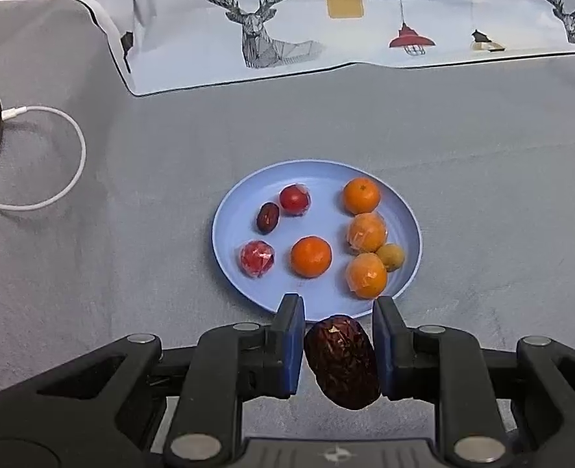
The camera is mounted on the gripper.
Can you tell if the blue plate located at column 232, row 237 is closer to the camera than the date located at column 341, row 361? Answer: No
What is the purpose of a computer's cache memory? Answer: It stores frequently used data so that the processor can access it more quickly.
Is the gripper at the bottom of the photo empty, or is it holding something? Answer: Holding something
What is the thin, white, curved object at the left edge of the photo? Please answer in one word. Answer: Cable
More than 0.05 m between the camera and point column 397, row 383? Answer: Yes
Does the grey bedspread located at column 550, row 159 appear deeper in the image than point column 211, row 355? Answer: Yes
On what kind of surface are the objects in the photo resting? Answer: A plain grey surface
